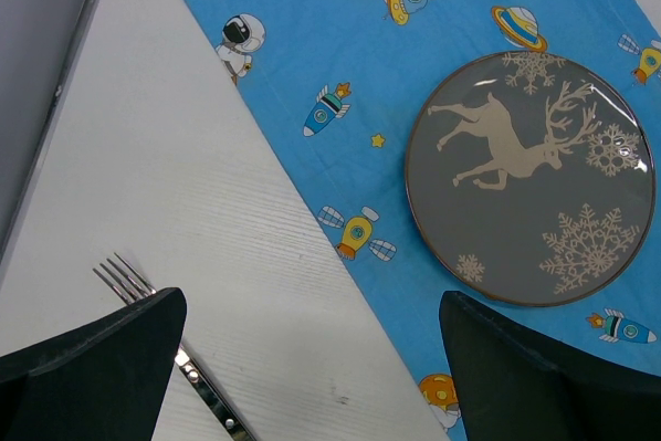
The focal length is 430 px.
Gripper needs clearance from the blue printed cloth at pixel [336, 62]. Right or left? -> Left
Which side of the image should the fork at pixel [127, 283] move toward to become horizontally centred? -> Right
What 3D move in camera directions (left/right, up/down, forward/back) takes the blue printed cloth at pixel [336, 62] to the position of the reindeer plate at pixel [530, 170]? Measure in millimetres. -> 163 mm right, then 93 mm down, then 4 mm back
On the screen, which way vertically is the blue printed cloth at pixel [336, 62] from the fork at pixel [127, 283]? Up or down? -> Up
